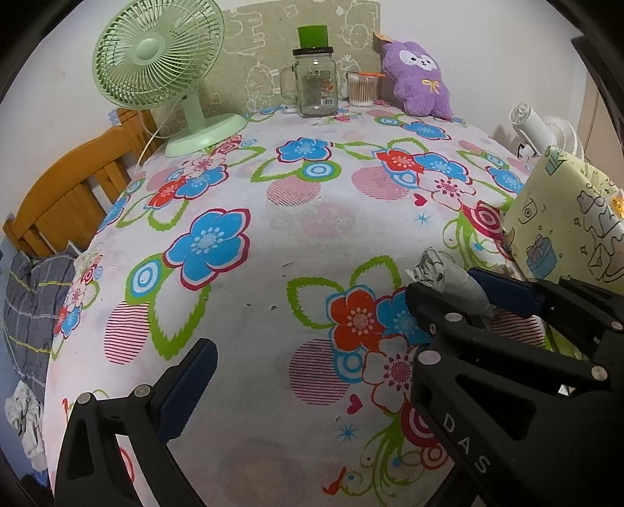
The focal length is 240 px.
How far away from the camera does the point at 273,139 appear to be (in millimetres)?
314

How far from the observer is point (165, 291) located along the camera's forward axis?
16.2 cm

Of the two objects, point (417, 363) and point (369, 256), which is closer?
point (417, 363)

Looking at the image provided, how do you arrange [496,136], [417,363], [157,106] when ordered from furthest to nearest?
[496,136] → [157,106] → [417,363]

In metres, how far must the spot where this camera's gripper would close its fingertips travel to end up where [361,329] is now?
0.027

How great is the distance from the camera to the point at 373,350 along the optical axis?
0.125 meters

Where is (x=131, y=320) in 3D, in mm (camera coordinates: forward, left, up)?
(147, 145, -38)

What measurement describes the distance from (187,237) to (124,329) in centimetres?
10.0

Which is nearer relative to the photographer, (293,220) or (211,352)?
(211,352)

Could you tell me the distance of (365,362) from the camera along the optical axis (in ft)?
0.399

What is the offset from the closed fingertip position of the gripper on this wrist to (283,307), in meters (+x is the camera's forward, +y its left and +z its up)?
(0.016, 0.019, 0.013)

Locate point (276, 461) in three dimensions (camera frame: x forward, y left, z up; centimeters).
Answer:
(9.2, 1.9, -9.5)

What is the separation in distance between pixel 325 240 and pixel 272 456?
0.146 m

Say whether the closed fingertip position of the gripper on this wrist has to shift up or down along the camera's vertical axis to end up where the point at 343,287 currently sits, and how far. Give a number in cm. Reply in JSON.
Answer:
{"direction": "up", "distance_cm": 2.5}

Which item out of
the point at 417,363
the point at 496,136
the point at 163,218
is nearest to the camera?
the point at 417,363

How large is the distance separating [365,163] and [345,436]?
25.5 cm

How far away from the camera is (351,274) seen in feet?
0.515

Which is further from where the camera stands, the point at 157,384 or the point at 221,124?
the point at 221,124

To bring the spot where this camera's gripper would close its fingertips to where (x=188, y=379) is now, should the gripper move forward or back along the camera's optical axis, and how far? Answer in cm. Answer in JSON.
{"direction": "back", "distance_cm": 5.2}

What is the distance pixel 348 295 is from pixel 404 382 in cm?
6.3

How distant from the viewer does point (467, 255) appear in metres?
0.158

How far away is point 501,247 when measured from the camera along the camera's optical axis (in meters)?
0.160

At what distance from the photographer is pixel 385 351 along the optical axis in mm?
124

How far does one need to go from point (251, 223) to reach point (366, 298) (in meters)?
0.116

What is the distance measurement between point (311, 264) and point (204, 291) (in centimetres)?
7.9

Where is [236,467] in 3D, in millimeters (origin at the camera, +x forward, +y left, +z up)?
(89, 40, -101)

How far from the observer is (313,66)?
0.296 meters
